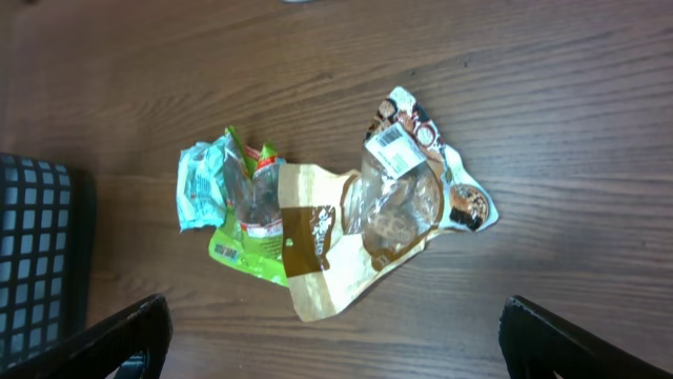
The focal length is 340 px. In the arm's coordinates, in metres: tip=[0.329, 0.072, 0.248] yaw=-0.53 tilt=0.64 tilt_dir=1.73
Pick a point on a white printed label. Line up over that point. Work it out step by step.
White printed label: pixel (391, 146)
Going straight down, the gripper lands at: (450, 238)
Gap right in the picture ≈ -0.046 m
Gap up in the picture ≈ 0.085 m
Picture right, in the arm's axes = (cos(yaw), sin(yaw)) = (cos(-0.53), sin(-0.53)) = (0.863, -0.506)
Picture up, in the arm's axes = (-sin(yaw), cos(yaw)) = (0.506, 0.863)
Move = gap right * picture right + gap up * picture up = -0.046 * (0.863, -0.506) + 0.085 * (0.506, 0.863) = (0.003, 0.097) m
Target = tip + move = (0.329, 0.072) + (0.003, 0.097) = (0.332, 0.169) m
Length of the move = sqrt(0.003^2 + 0.097^2) = 0.097 m
Lined up already (within 0.02 m)? 0.097 >= 0.02, so no
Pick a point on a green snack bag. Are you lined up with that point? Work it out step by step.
Green snack bag: pixel (246, 241)
Going straight down, the gripper lands at: (450, 238)
Gap right in the picture ≈ -0.218 m
Gap up in the picture ≈ -0.012 m
Picture right, in the arm's axes = (cos(yaw), sin(yaw)) = (cos(-0.53), sin(-0.53)) = (0.863, -0.506)
Picture up, in the arm's axes = (-sin(yaw), cos(yaw)) = (0.506, 0.863)
Move = gap right * picture right + gap up * picture up = -0.218 * (0.863, -0.506) + (-0.012) * (0.506, 0.863) = (-0.194, 0.100) m
Target = tip + move = (0.329, 0.072) + (-0.194, 0.100) = (0.135, 0.172) m
Length of the move = sqrt((-0.194)^2 + 0.100^2) = 0.218 m
Lined up (within 0.02 m)? 0.218 >= 0.02, so no
